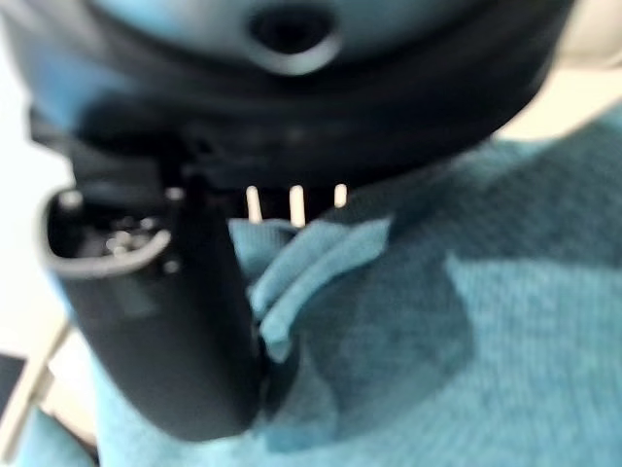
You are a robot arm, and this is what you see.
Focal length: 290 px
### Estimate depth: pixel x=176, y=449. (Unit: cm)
around 10.6 centimetres

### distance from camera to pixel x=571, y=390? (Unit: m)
around 0.073 metres

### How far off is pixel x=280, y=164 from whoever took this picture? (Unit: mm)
around 88 millimetres

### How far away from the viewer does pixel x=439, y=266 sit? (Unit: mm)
around 92 millimetres

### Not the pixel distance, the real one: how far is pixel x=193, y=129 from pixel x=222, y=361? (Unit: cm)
around 5.7 centimetres

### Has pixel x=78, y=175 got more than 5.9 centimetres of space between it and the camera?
yes

